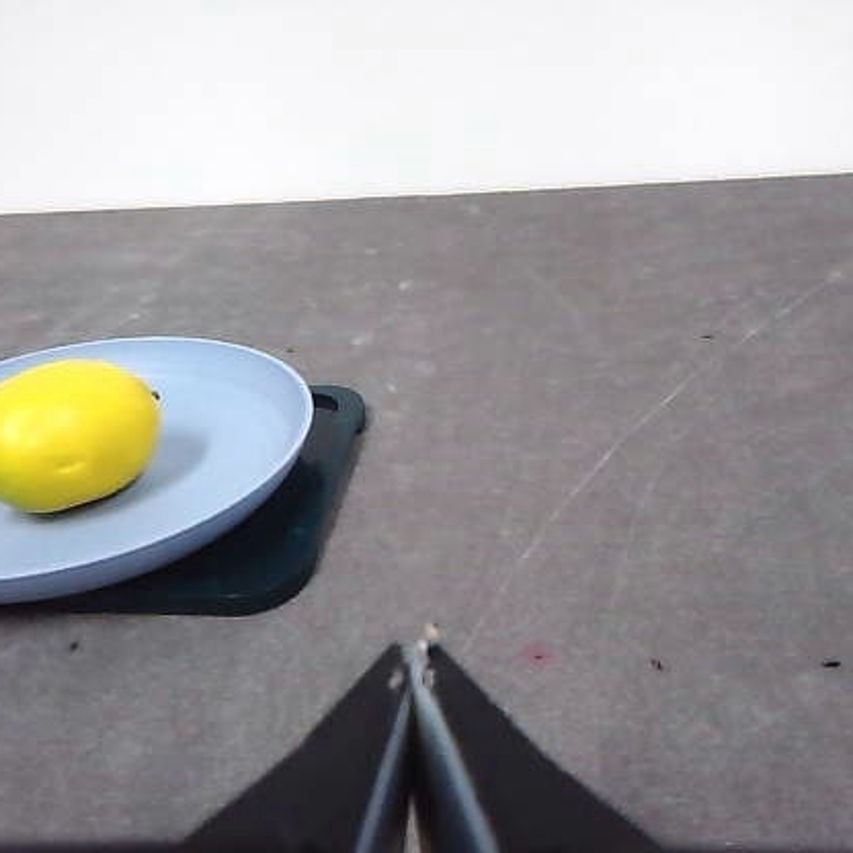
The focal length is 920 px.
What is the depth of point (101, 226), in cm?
73.3
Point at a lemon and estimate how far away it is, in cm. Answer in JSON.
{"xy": [58, 435], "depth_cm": 34.0}
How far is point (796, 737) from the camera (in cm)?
26.6
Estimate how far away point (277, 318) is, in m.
0.553
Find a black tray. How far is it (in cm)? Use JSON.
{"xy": [259, 564], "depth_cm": 34.2}
